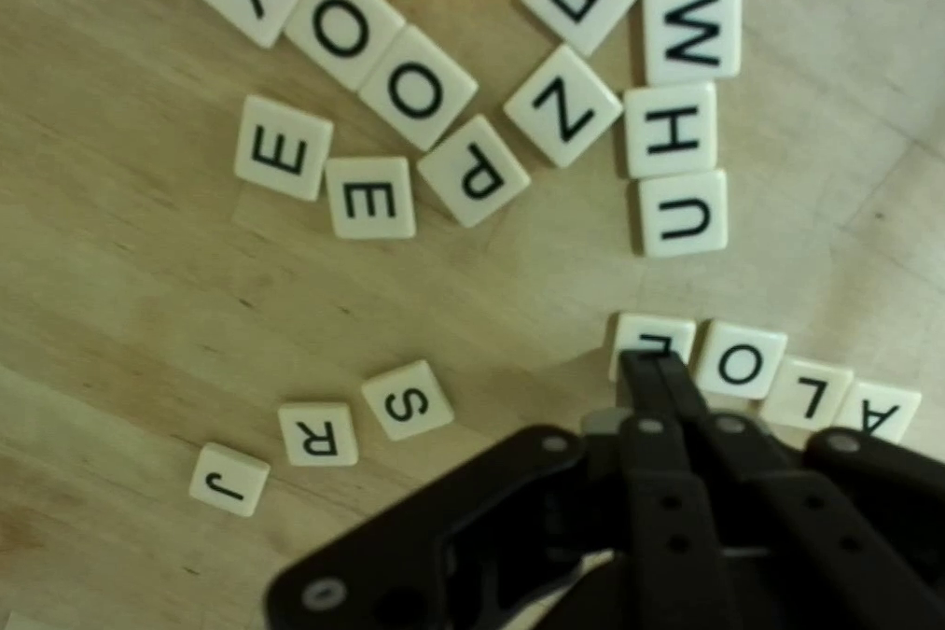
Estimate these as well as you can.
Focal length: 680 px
Measured from the camera, the tile at (x=565, y=106) is 6 inches away.
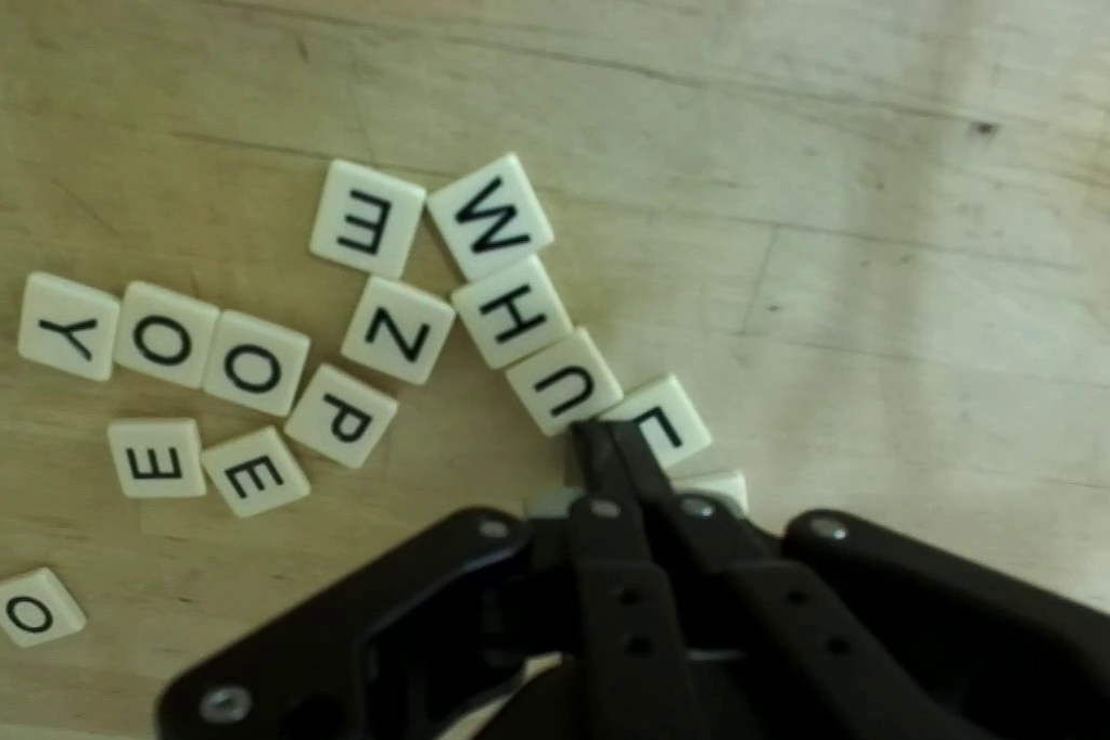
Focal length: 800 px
Measured from the camera, the tile at (x=66, y=332) is 6 inches away.
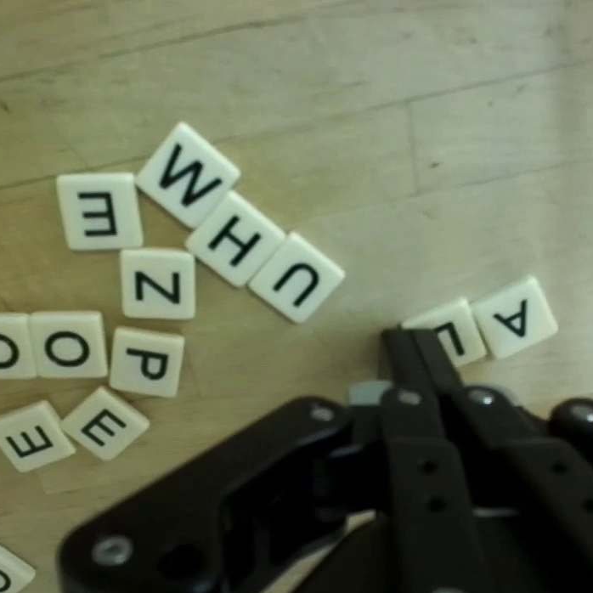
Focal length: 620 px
Measured from the camera, the tile at (x=188, y=177) is 6 inches away.
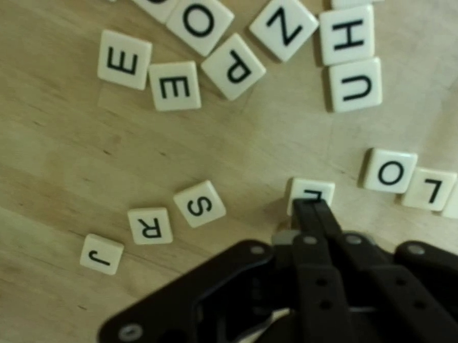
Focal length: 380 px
Measured from the camera, the tile at (x=199, y=203) is 7 inches away.
